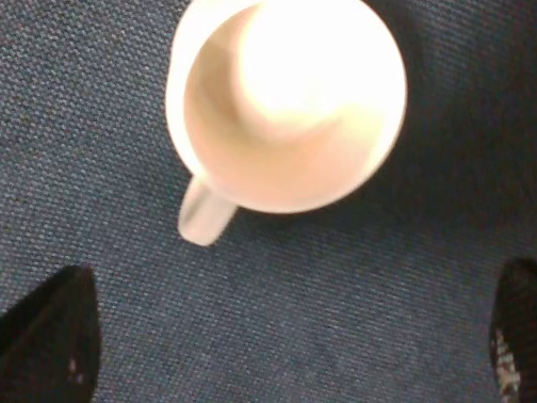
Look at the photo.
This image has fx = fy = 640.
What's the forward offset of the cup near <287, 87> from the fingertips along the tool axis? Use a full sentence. The cup near <287, 87> lies ahead of the gripper tips, along the gripper axis, by 68 millimeters.
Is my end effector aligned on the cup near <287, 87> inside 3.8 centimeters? yes
